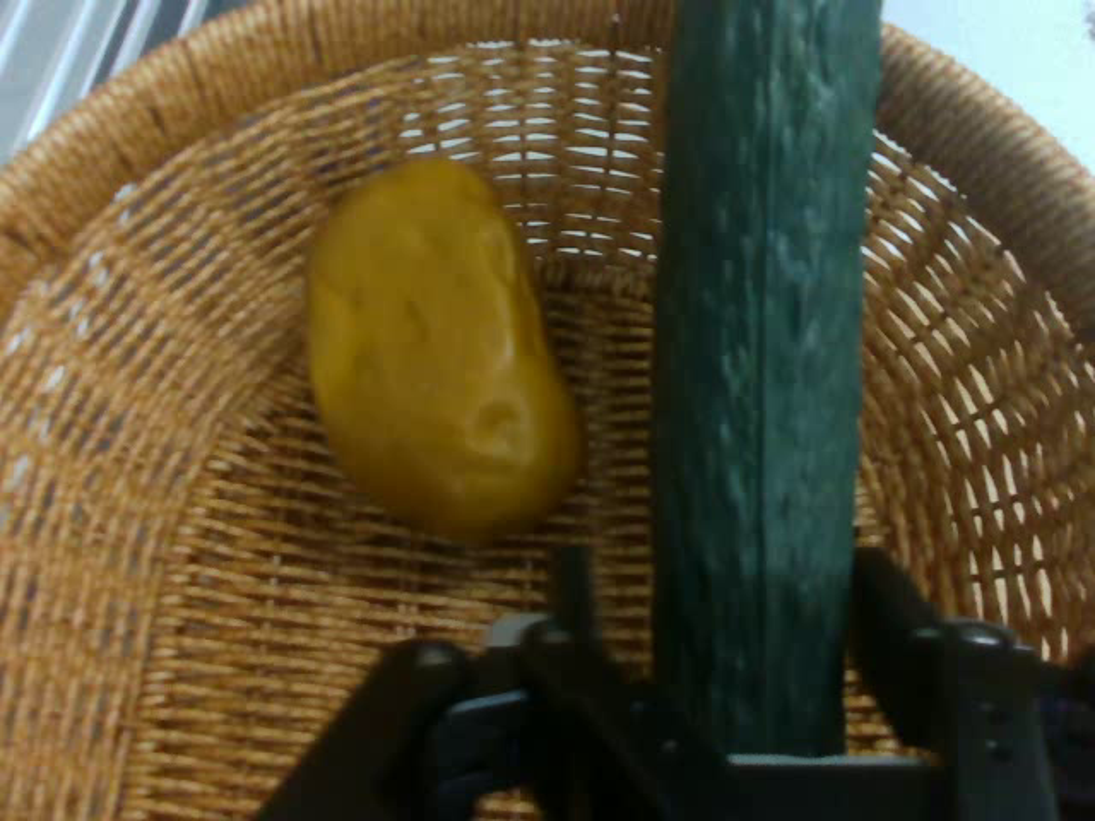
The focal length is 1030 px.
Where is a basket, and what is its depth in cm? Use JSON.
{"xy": [137, 375], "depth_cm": 26.3}
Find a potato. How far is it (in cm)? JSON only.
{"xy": [438, 351], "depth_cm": 23.0}
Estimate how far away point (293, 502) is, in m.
0.270
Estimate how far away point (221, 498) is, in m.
0.271
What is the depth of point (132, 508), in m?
0.263
